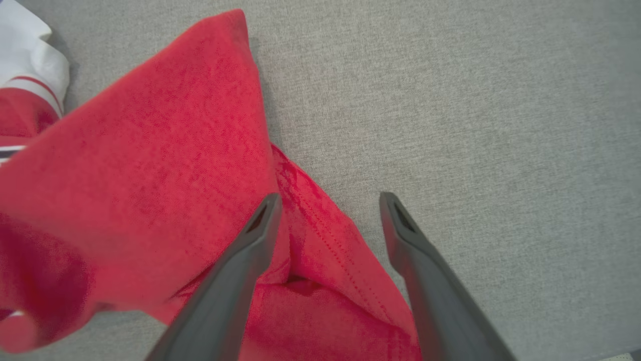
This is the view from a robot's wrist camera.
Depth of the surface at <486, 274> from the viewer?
5.9 in from the camera.

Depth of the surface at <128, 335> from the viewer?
6.0 in from the camera.

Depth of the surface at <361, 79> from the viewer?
6.4 in from the camera.

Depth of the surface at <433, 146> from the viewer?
6.1 in from the camera.

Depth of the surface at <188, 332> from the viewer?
2.2 in from the camera.

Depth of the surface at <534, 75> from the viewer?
6.3 in from the camera.

